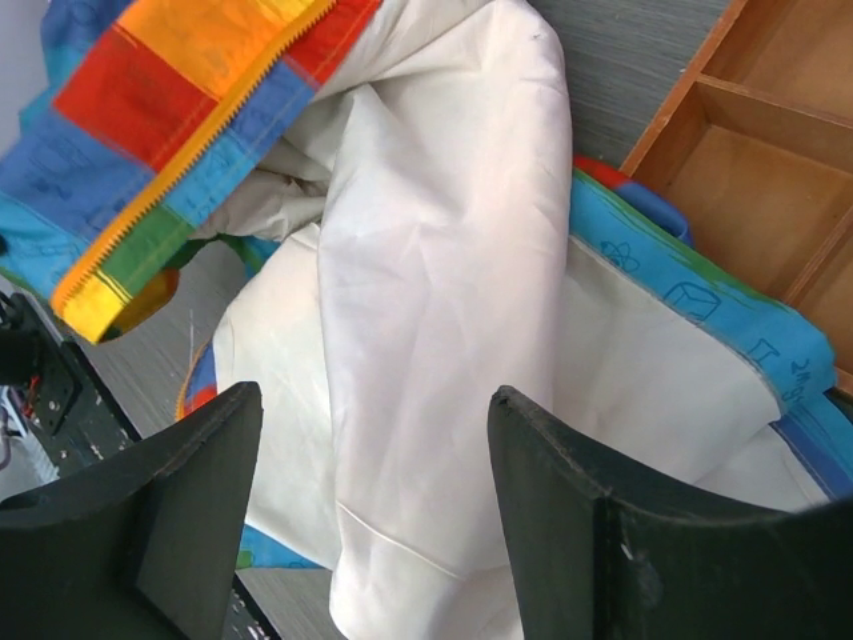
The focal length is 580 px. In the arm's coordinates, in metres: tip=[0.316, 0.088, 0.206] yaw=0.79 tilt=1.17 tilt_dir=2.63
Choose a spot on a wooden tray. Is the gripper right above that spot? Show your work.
Wooden tray: at (795, 150)
Spot straight below the gripper: (566, 424)
Error right in the picture ≈ 0.117 m
Error up in the picture ≈ 0.123 m
Picture right, in the arm's axes = (cos(yaw), sin(yaw)) = (cos(0.79), sin(0.79)) = (0.704, 0.710)
Picture up, in the arm's axes = (-sin(yaw), cos(yaw)) = (-0.710, 0.704)
Move = error right × picture right + error up × picture up = 0.117 × (0.704, 0.710) + 0.123 × (-0.710, 0.704) = (-0.005, 0.170) m
New position = tip + move = (0.316, 0.088) + (-0.005, 0.170) = (0.311, 0.258) m
Distance to move = √((-0.005)² + 0.170²) = 0.170 m
Lined up (within 0.02 m)? 0.170 ≥ 0.02, so no
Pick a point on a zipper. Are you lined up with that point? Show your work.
Zipper: at (179, 166)
Spot straight below the gripper: (566, 424)
Error right in the picture ≈ -0.154 m
Error up in the picture ≈ 0.131 m
Picture right, in the arm's axes = (cos(yaw), sin(yaw)) = (cos(0.79), sin(0.79)) = (0.704, 0.710)
Picture up, in the arm's axes = (-sin(yaw), cos(yaw)) = (-0.710, 0.704)
Move = error right × picture right + error up × picture up = -0.154 × (0.704, 0.710) + 0.131 × (-0.710, 0.704) = (-0.201, -0.017) m
New position = tip + move = (0.316, 0.088) + (-0.201, -0.017) = (0.115, 0.071) m
Distance to move = √((-0.201)² + (-0.017)²) = 0.202 m
Lined up (within 0.02 m)? 0.202 ≥ 0.02, so no
